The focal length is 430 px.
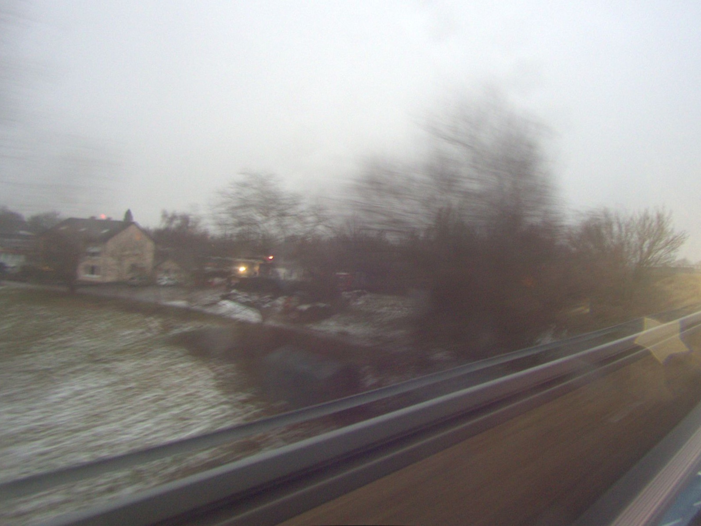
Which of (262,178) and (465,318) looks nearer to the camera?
(465,318)

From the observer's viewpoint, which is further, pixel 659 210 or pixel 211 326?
pixel 211 326

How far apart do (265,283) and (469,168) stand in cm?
2885

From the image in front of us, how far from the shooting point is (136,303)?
169 ft

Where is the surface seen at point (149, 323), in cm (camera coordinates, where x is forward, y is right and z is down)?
(4083, -1862, 539)

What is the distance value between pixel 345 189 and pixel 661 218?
27.1 m

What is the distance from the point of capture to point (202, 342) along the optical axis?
34648 millimetres

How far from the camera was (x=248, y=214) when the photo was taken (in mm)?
33187

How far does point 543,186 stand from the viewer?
938cm

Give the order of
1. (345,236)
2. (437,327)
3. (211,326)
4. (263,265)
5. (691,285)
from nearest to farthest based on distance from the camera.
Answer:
1. (437,327)
2. (345,236)
3. (263,265)
4. (211,326)
5. (691,285)

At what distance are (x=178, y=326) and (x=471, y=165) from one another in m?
38.0

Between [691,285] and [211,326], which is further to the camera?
[691,285]

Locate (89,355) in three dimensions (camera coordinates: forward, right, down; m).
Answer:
(28.41, -16.73, 5.68)

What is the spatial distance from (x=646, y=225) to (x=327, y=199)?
26.6 meters

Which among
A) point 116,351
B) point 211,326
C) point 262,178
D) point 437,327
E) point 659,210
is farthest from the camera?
point 211,326

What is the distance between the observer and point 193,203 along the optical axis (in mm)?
36188

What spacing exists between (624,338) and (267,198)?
26.5 meters

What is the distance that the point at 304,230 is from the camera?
9.37 m

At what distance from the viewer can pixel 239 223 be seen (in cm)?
3232

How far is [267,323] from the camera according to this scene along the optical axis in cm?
1270

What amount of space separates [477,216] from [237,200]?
26.5m

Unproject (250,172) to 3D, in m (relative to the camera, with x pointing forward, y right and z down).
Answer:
(34.83, -7.96, -6.95)

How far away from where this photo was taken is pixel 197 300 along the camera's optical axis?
3866 cm
